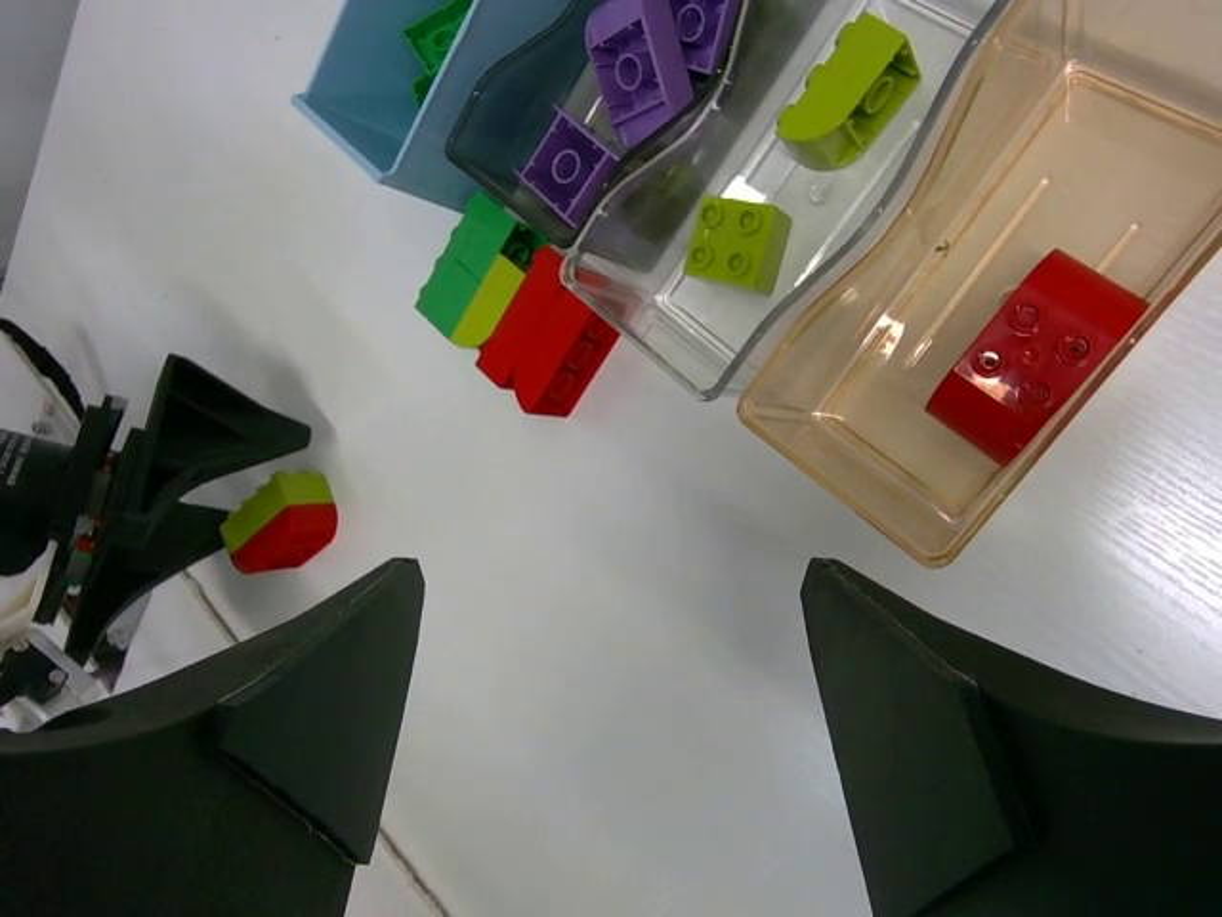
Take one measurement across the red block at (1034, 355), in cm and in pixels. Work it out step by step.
True size: about 3.1 cm
Opposite edges: (992, 321), (1075, 388)
Size in pixels = sqrt((1075 - 992)^2 + (388 - 321)^2) = 107 px
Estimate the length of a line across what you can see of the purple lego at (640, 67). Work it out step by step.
True size: about 3.6 cm
Opposite edges: (598, 80), (683, 55)
Size in pixels = sqrt((683 - 598)^2 + (80 - 55)^2) = 89 px
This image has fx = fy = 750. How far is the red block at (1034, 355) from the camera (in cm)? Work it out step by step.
Depth = focal length * true size / size in pixels = 750 * 3.1 / 107 = 21.7 cm
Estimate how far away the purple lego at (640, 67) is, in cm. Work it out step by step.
Depth = focal length * true size / size in pixels = 750 * 3.6 / 89 = 30.3 cm
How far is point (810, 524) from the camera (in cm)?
29.6
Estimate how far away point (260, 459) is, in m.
0.384
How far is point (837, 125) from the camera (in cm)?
25.7
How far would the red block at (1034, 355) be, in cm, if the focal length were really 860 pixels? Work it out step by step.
Depth = focal length * true size / size in pixels = 860 * 3.1 / 107 = 24.9 cm
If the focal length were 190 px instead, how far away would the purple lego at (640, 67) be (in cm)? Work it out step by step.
Depth = focal length * true size / size in pixels = 190 * 3.6 / 89 = 7.7 cm
